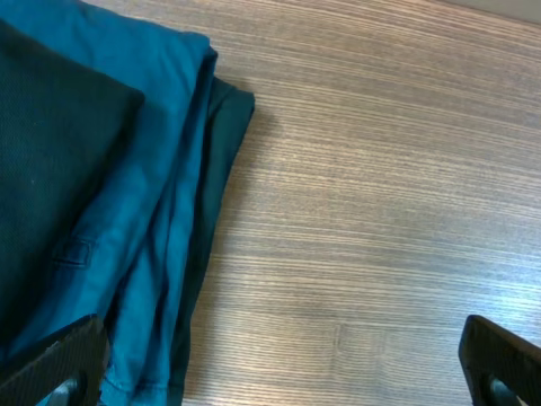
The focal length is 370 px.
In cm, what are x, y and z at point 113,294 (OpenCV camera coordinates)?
(-8.2, 4.8, 19.3)

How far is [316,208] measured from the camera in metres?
0.29

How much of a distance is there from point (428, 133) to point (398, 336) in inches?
6.57

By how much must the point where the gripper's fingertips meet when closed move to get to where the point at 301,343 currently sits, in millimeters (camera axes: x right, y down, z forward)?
(20, 72, 180)

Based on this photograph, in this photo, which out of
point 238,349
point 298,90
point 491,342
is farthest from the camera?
point 298,90

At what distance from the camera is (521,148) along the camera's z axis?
0.30 metres

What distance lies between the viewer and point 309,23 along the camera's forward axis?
30.0cm

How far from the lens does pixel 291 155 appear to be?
0.947ft

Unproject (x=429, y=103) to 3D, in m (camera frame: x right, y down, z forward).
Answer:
(0.134, -0.084, 0.302)

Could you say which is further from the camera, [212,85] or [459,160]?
[459,160]

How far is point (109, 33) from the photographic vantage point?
214 mm

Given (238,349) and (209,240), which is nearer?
(209,240)

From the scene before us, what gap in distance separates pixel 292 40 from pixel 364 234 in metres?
0.17

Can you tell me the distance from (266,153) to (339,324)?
14.3cm

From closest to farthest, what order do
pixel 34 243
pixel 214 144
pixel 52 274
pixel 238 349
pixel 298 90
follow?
1. pixel 34 243
2. pixel 52 274
3. pixel 214 144
4. pixel 238 349
5. pixel 298 90

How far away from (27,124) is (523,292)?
357 millimetres

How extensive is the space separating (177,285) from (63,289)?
0.06 meters

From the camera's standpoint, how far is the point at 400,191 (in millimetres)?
293

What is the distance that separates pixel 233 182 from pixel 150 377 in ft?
0.47

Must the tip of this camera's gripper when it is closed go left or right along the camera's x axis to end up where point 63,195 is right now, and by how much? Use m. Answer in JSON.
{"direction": "left", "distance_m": 0.095}

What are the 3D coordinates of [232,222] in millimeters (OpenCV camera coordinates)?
(-28, 15, 280)

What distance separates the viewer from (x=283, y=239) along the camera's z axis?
0.924 ft

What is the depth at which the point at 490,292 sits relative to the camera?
0.29 meters

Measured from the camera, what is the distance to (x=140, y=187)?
198mm

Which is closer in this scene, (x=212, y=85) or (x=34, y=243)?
(x=34, y=243)

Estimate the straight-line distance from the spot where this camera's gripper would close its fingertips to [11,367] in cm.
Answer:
5.7

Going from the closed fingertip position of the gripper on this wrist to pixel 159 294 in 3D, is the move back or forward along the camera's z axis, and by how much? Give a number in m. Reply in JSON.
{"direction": "forward", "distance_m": 0.113}
